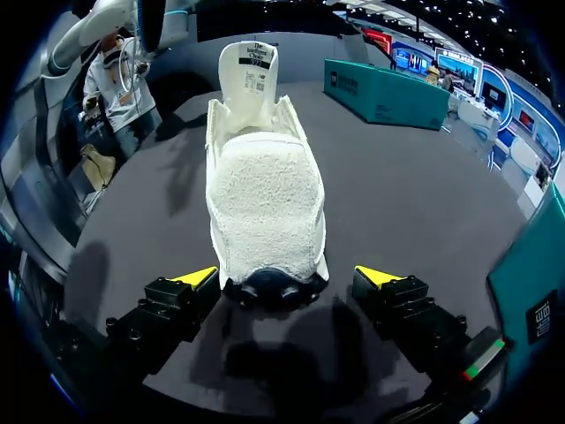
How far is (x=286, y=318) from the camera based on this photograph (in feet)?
0.421

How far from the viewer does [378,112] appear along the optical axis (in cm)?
37.6

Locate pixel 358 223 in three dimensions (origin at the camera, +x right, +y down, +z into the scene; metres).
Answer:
(0.079, 0.021, 0.192)

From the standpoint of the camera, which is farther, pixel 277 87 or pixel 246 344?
pixel 277 87

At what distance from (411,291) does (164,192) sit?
0.304 m

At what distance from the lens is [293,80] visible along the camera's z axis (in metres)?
2.192

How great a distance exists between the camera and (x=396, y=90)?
330 mm

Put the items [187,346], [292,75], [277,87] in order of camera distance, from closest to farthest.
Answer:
1. [187,346]
2. [277,87]
3. [292,75]

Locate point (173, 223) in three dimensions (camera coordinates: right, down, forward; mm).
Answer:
(-137, 25, 198)

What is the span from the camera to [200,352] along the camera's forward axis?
0.338 feet

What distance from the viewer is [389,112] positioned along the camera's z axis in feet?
1.235

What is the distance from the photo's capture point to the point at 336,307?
0.132 m

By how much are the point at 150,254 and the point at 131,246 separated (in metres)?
0.042

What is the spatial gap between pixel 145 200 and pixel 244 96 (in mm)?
212

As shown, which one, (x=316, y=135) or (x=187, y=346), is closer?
(x=187, y=346)

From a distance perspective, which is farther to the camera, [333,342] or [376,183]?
[376,183]

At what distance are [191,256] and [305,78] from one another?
2718 millimetres

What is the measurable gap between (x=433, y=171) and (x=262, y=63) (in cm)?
31.9

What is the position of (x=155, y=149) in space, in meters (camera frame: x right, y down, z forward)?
(-0.309, -0.127, 0.353)

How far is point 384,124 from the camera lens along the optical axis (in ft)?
1.316

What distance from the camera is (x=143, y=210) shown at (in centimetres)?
21.5

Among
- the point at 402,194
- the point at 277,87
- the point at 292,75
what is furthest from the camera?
the point at 292,75

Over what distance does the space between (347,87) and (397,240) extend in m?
0.478
